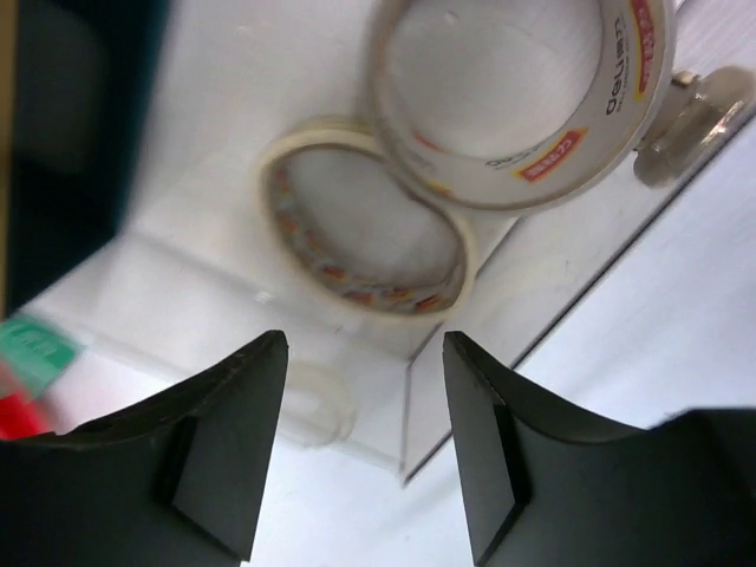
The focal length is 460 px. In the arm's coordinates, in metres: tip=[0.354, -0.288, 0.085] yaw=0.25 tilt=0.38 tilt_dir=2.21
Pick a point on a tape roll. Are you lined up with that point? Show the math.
Tape roll: at (339, 259)
Going straight down, the gripper lands at: (395, 236)
Offset right in the picture ≈ -0.027 m
Offset up in the picture ≈ -0.015 m
Picture right, in the arm's axes = (cos(yaw), sin(yaw)) = (cos(0.25), sin(0.25)) = (0.969, 0.247)
Picture up, in the arm's axes = (-sin(yaw), cos(yaw)) = (-0.247, 0.969)
Move = offset right * picture right + offset up * picture up = -0.027 * (0.969, 0.247) + (-0.015) * (-0.247, 0.969) = (-0.022, -0.021) m
New position = tip + move = (0.354, -0.288) + (-0.022, -0.021) = (0.332, -0.309) m
Length of the move = sqrt((-0.022)^2 + (-0.021)^2) = 0.030 m
Lined up (within 0.02 m)? 0.030 >= 0.02, so no
